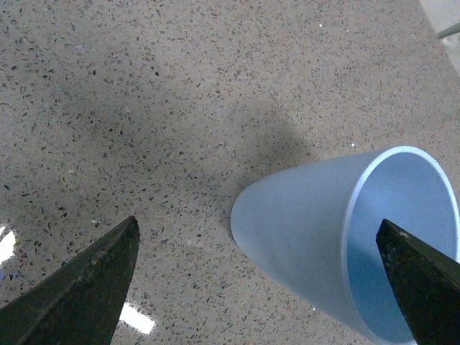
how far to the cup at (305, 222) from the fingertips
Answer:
2.1 cm
